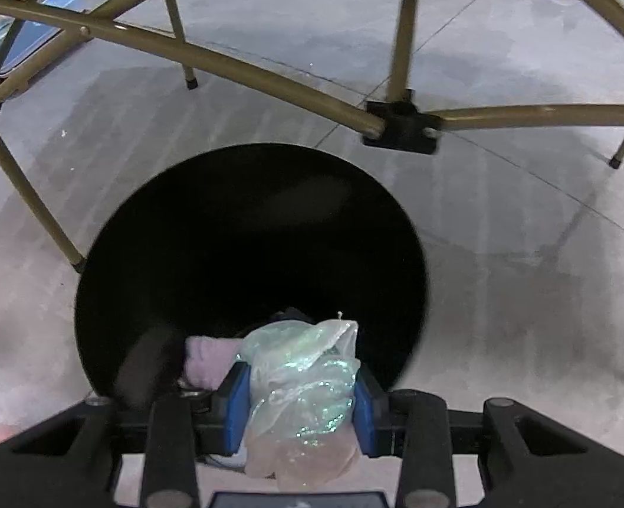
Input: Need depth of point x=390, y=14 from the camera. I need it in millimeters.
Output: 943 mm.
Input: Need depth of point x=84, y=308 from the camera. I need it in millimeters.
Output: 246 mm.
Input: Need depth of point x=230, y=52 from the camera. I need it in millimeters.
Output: 859 mm.
